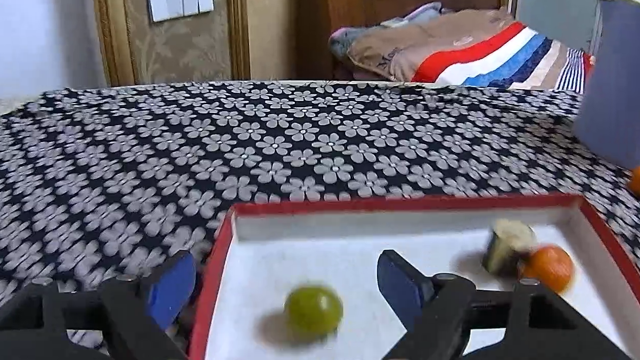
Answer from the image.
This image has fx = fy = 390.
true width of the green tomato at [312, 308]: 3.5 centimeters
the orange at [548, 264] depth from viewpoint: 21.8 centimeters
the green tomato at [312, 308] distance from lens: 21.3 centimeters
